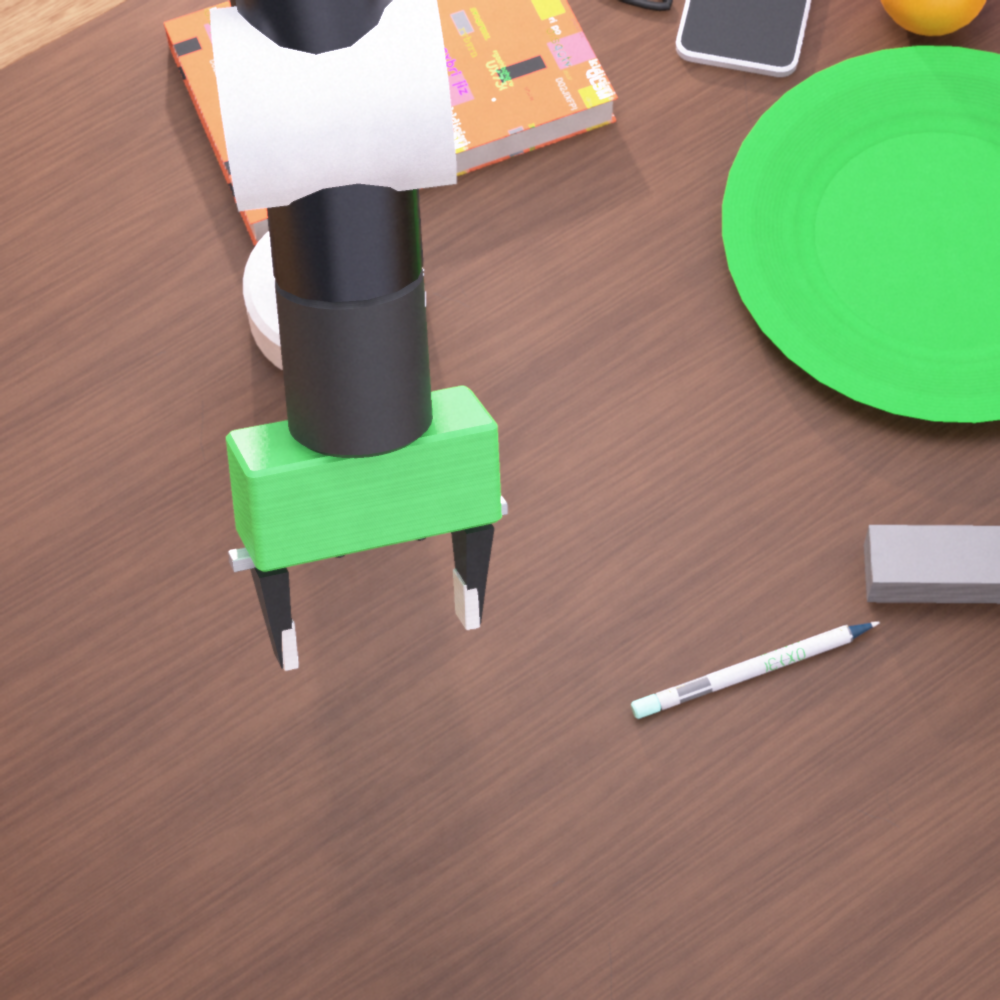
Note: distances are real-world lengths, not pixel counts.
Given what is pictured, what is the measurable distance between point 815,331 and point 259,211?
31.4 centimetres

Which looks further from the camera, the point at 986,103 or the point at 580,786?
the point at 986,103

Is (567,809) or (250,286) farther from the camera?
(250,286)

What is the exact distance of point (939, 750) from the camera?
123.0 cm

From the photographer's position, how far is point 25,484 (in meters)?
1.307

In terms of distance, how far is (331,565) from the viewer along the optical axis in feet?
4.207

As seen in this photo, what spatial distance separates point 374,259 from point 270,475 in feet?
0.320

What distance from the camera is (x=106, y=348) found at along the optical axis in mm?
1345

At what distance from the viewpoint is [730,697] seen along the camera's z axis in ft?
4.084

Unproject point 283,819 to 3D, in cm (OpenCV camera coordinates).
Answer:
(-10.8, 15.9, 121.8)

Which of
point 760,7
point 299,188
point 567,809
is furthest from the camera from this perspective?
point 760,7

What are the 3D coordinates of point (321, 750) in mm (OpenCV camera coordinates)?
(-90, 127, 1235)

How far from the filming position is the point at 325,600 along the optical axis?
1273 millimetres

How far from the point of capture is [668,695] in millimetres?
1236

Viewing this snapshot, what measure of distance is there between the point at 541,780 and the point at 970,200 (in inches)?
16.61

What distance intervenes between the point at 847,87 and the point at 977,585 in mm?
323

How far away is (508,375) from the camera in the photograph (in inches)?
52.48

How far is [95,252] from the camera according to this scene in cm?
137.4

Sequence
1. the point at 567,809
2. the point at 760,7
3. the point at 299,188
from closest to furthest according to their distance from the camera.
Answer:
the point at 299,188 → the point at 567,809 → the point at 760,7

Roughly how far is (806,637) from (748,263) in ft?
0.724

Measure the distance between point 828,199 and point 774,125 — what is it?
0.053 meters

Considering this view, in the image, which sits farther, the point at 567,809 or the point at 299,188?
the point at 567,809

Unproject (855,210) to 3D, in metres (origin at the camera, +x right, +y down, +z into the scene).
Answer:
(0.200, -0.163, 1.374)
